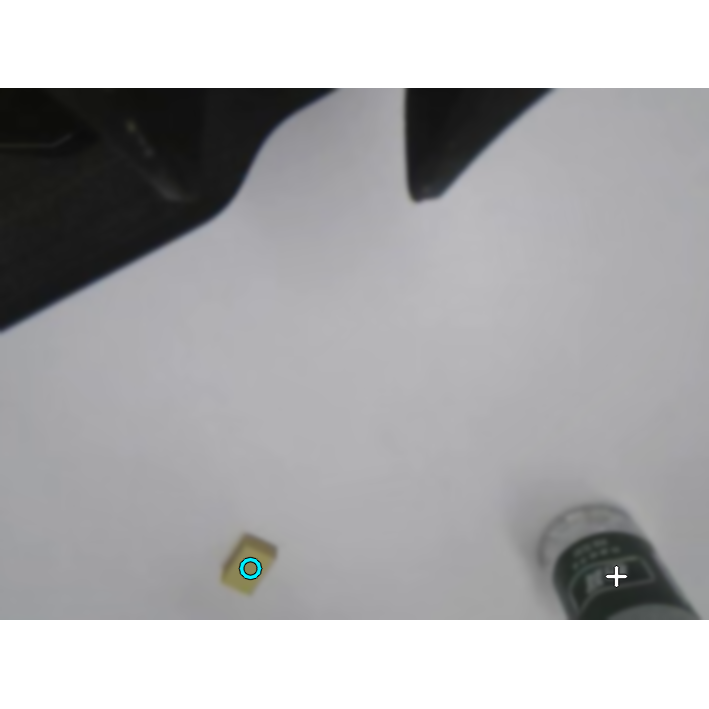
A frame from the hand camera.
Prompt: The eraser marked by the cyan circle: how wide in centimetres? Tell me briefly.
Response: Around 2.3 centimetres, I'd say.

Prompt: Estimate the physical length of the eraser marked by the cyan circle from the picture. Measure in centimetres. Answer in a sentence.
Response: It comes to about 3.4 centimetres.

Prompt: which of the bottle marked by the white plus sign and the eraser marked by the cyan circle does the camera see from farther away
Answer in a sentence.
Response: The eraser is more distant.

